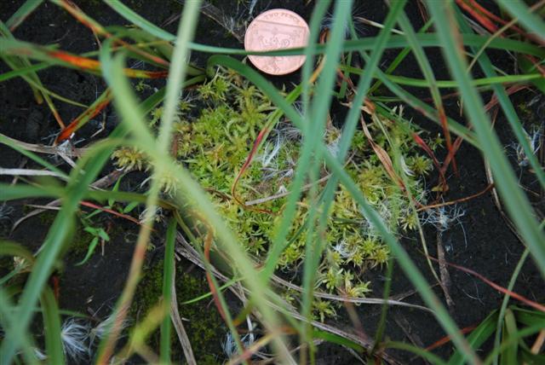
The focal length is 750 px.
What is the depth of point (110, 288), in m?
0.314
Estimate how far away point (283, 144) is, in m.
0.315
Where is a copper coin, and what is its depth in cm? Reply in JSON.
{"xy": [277, 38], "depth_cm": 31.5}
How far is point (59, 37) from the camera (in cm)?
31.9
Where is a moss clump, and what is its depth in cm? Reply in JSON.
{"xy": [273, 174], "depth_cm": 31.4}
